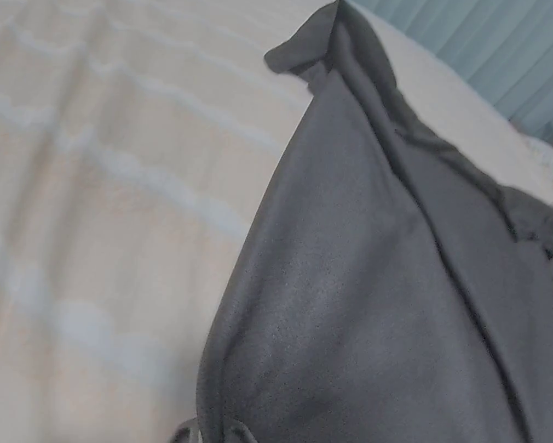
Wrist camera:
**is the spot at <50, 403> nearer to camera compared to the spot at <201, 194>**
yep

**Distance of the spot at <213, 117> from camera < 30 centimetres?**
yep

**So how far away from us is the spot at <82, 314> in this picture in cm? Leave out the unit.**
8.5

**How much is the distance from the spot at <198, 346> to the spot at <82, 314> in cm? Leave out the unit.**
4.7

